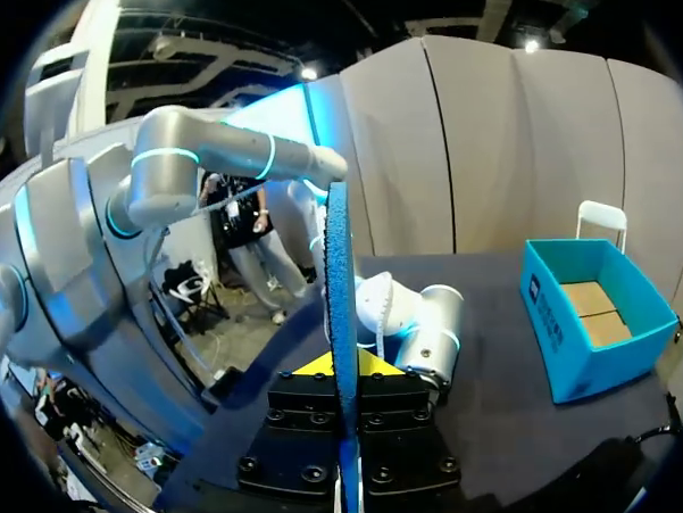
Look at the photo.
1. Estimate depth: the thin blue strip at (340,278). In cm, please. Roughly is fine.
8 centimetres
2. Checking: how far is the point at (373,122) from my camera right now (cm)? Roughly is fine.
155 centimetres
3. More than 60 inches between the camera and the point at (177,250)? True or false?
True
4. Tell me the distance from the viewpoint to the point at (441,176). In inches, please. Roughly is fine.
53 inches
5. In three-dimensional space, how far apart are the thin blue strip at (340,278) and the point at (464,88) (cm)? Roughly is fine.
162 centimetres
